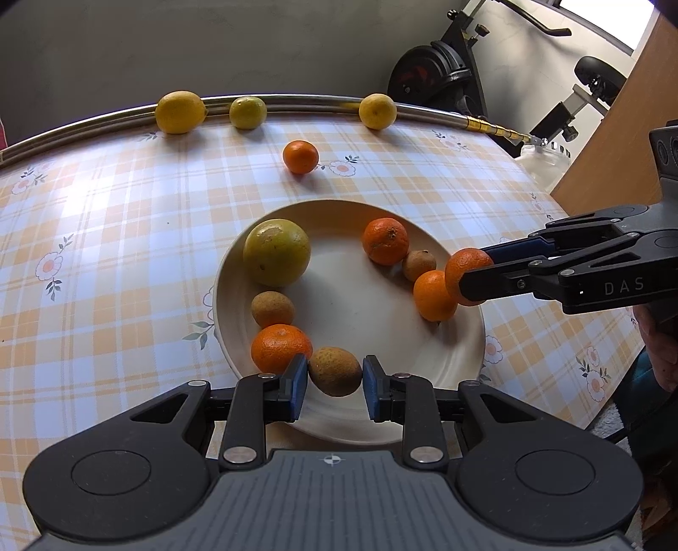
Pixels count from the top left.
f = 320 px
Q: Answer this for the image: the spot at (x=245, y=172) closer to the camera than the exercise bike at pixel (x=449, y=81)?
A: yes
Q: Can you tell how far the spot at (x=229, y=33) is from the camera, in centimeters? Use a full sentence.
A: The range from the camera to the spot at (x=229, y=33) is 93.1 cm.
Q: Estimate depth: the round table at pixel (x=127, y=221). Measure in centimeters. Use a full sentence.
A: The depth of the round table at pixel (x=127, y=221) is 23.9 cm.
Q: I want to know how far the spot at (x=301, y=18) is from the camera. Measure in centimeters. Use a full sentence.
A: The spot at (x=301, y=18) has a depth from the camera of 97.6 cm.
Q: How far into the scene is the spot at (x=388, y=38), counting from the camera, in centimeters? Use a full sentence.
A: From where the picture was taken, the spot at (x=388, y=38) is about 115.3 cm away.
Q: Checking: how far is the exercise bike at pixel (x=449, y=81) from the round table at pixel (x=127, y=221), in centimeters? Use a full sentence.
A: A straight line from the exercise bike at pixel (x=449, y=81) to the round table at pixel (x=127, y=221) would be 118.9 cm long.
